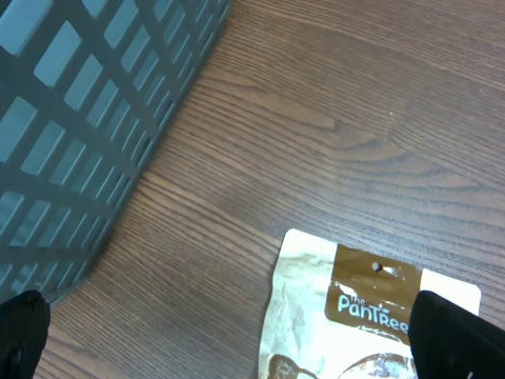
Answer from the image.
Compute the displacement from the fingertips to the grey basket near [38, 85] in the end-effector frame. (Unit: meters)
Travel 0.075 metres left, 0.050 metres up and 0.073 metres forward.
Please report the left/right offset of the brown-and-cream Pantree snack pouch from the gripper. (Unit: meters)
It's 0.096 metres right.
Quick one: depth of the brown-and-cream Pantree snack pouch (meters)?
I'd estimate 0.265 metres.
